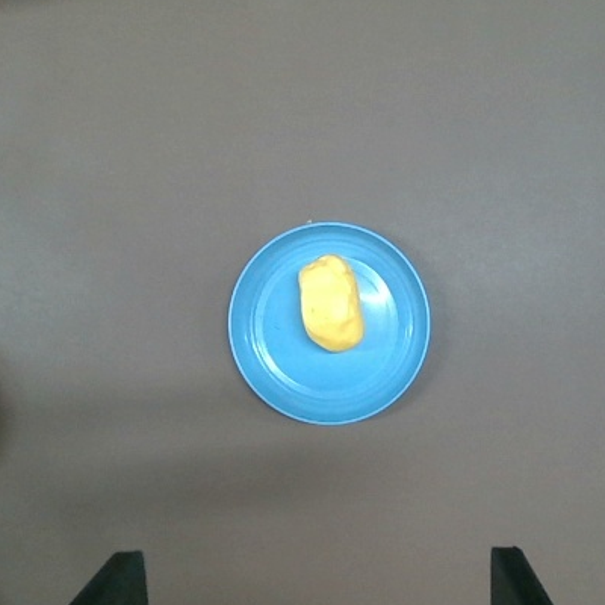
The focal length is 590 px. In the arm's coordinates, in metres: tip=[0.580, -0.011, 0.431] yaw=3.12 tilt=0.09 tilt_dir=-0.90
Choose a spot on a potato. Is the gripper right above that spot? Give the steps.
Potato: pixel (333, 303)
Where the gripper would land: (368, 386)
Error right in the image ≈ -0.031 m
Error up in the image ≈ 0.082 m
Image right, in the arm's axes = (cos(yaw), sin(yaw)) = (cos(3.12), sin(3.12)) = (-1.000, 0.022)
Image up, in the arm's axes = (-sin(yaw), cos(yaw)) = (-0.022, -1.000)
Move = error right × image right + error up × image up = -0.031 × (-1.000, 0.022) + 0.082 × (-0.022, -1.000) = (0.029, -0.083) m
Target = tip + move = (0.580, -0.011) + (0.029, -0.083) = (0.609, -0.094) m
Distance to move = √(0.029² + (-0.083)²) = 0.088 m
Lined up (within 0.02 m)? 0.088 ≥ 0.02, so no
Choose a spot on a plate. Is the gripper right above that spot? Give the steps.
Plate: pixel (377, 377)
Where the gripper would land: (368, 386)
Error right in the image ≈ 0.009 m
Error up in the image ≈ 0.008 m
Image right, in the arm's axes = (cos(yaw), sin(yaw)) = (cos(3.12), sin(3.12)) = (-1.000, 0.022)
Image up, in the arm's axes = (-sin(yaw), cos(yaw)) = (-0.022, -1.000)
Move = error right × image right + error up × image up = 0.009 × (-1.000, 0.022) + 0.008 × (-0.022, -1.000) = (-0.009, -0.008) m
Target = tip + move = (0.580, -0.011) + (-0.009, -0.008) = (0.571, -0.019) m
Distance to move = √((-0.009)² + (-0.008)²) = 0.012 m
Lined up (within 0.02 m)? 0.012 < 0.02, so yes
